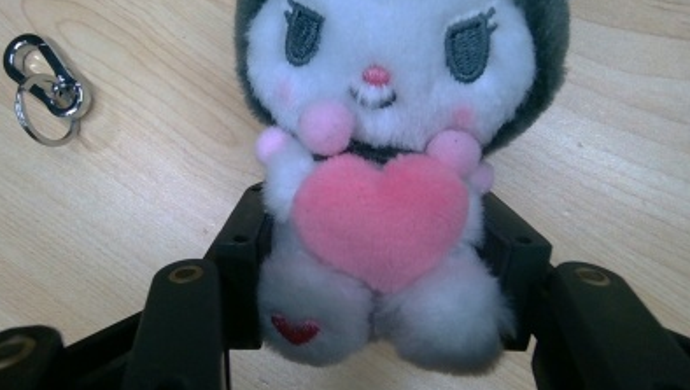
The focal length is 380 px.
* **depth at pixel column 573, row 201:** 0.155 m
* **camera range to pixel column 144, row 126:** 0.168 m
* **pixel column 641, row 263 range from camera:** 0.153 m
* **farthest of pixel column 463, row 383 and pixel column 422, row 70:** Pixel column 463, row 383
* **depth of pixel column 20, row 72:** 0.169 m
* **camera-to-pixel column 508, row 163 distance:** 0.157 m
